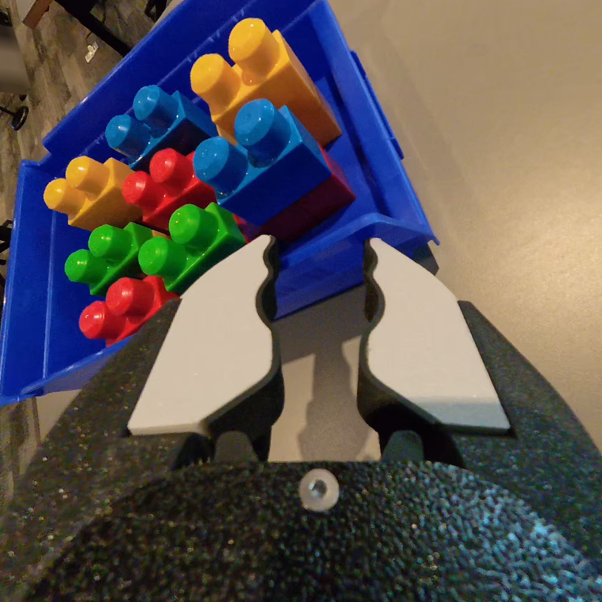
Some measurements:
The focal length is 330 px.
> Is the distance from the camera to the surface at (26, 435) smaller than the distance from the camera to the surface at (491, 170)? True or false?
false
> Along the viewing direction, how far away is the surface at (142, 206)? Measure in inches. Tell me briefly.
About 9.5 inches.
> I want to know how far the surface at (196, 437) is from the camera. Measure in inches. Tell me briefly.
Close to 2.6 inches.
